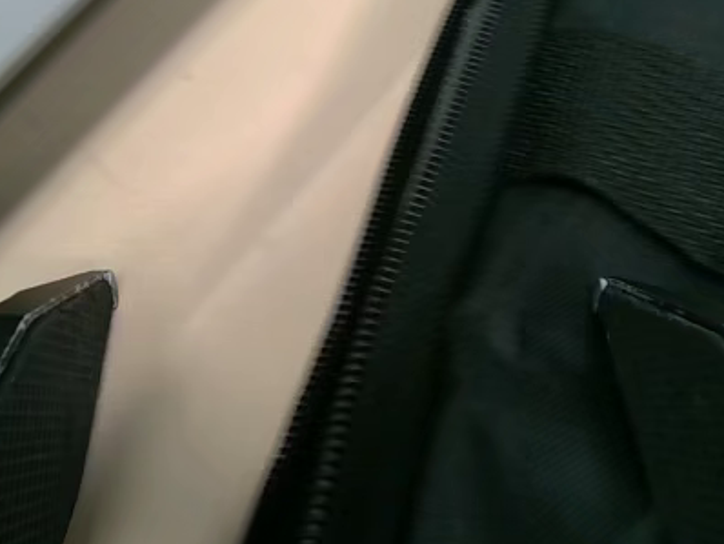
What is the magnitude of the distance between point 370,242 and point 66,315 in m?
0.041

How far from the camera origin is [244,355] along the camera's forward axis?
10.8 cm

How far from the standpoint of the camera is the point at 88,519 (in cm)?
9.3

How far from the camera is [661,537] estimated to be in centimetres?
9.3

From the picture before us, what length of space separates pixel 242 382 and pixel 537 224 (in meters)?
0.050

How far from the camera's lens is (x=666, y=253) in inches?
4.35

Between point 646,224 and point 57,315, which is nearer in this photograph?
point 57,315

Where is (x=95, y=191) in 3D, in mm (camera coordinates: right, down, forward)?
(-41, -12, 106)

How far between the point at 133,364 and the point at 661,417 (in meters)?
0.069

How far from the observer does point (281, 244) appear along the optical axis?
0.378ft

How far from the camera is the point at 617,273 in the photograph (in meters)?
0.108

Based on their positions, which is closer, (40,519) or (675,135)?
(40,519)

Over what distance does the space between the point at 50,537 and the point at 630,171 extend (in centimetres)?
9.5

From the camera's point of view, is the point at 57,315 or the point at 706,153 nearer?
the point at 57,315

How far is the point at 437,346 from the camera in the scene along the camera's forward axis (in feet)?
0.327

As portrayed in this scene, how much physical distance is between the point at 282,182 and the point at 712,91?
0.073m

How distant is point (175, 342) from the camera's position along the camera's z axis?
0.344 ft

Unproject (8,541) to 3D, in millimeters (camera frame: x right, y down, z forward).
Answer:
(-33, 25, 64)

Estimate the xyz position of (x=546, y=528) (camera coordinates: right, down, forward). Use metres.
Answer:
(0.023, 0.033, 0.095)

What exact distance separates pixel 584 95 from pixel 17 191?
0.090m

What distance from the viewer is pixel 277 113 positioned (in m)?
0.120
